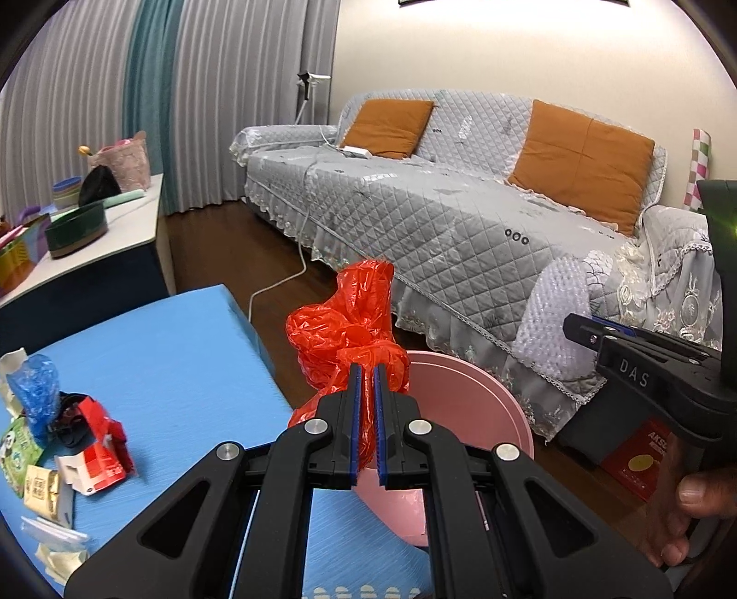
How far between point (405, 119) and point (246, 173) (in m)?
0.985

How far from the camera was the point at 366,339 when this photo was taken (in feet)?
0.519

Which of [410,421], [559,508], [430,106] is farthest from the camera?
[430,106]

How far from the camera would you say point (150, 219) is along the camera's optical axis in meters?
0.394

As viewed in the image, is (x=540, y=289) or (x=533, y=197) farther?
(x=533, y=197)

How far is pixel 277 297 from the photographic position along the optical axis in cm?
95.0

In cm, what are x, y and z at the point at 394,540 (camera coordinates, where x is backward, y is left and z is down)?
(-15.0, -1.9, 17.3)

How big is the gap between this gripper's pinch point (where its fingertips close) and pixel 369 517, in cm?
13.0

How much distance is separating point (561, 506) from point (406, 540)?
187 millimetres

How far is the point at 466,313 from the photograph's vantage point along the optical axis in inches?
22.85

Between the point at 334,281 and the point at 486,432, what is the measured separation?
0.828 m

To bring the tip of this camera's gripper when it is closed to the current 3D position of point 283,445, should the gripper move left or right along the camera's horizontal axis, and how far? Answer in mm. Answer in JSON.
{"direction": "left", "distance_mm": 23}

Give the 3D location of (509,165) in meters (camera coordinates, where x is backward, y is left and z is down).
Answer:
(-0.972, -0.578, -0.558)

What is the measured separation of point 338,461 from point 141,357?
0.331 m

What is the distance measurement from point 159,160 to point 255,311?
5.213 feet

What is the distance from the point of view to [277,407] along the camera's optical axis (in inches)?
9.51

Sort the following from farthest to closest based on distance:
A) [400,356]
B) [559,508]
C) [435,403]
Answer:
[435,403]
[400,356]
[559,508]

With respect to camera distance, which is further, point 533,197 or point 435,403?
point 533,197

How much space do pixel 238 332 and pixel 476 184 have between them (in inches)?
31.15

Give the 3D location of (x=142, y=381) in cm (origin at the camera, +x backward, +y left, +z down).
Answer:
(-23.1, 25.2, 9.0)

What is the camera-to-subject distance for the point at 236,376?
0.264m

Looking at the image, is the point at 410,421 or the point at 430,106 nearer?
the point at 410,421

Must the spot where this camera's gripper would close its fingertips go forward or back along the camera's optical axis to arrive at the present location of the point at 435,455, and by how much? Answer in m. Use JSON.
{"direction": "back", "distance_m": 0.065}

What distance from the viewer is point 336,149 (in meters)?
1.441

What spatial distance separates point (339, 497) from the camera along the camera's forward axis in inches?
6.98

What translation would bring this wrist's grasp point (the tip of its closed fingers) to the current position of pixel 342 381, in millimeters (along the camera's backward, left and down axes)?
(-1, 12, 4)

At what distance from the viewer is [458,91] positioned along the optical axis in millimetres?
1061
